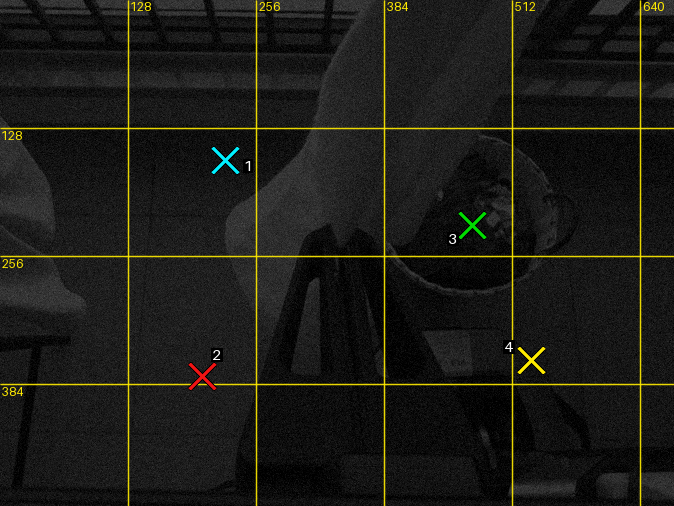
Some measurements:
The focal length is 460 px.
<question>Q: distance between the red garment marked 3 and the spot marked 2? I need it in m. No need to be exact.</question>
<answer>0.74 m</answer>
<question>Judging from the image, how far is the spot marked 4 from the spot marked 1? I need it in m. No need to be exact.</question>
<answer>0.93 m</answer>
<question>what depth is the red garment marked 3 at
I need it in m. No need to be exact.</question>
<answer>0.97 m</answer>
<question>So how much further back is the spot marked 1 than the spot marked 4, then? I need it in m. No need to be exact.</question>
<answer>0.24 m</answer>
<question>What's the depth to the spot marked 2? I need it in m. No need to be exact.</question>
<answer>1.13 m</answer>
